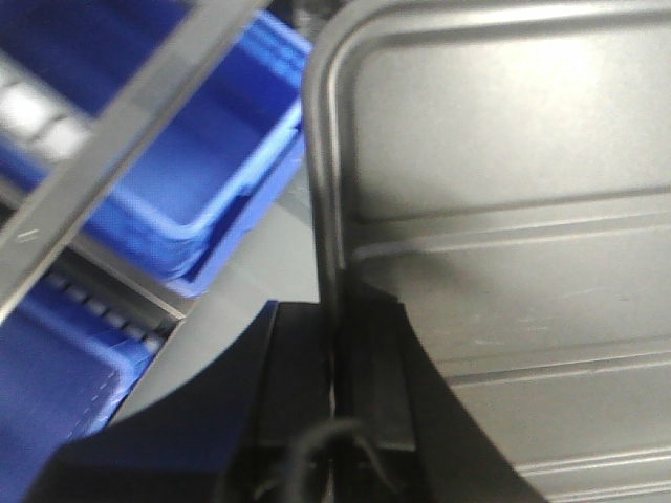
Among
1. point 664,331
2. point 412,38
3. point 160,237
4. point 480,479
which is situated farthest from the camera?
point 160,237

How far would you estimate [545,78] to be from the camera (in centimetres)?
10.5

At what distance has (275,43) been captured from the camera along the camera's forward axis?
76.1cm

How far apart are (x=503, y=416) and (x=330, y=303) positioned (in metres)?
0.075

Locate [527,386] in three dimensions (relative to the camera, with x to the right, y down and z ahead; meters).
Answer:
(0.057, 0.044, 0.144)

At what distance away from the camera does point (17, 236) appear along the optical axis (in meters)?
0.331

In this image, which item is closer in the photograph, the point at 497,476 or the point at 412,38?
the point at 497,476

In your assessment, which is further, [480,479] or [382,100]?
[382,100]

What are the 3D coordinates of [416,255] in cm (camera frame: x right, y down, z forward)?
(2.1, 0.6, 11.8)

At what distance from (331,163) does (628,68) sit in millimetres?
63

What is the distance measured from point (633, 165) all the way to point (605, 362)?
0.058 meters

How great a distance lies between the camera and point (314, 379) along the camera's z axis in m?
0.085

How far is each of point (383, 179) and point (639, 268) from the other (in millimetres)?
69

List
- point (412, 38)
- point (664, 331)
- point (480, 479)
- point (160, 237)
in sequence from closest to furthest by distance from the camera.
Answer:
point (480, 479)
point (412, 38)
point (664, 331)
point (160, 237)

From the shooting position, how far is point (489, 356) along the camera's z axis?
0.136m

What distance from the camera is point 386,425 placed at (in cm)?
7.2

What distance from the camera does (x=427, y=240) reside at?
0.117m

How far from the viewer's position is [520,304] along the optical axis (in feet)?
0.419

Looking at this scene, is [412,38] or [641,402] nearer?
[412,38]

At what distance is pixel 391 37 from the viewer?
9.7 cm

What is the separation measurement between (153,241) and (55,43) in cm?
38.1

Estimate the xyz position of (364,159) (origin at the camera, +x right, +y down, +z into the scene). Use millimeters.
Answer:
(9, -14, 108)
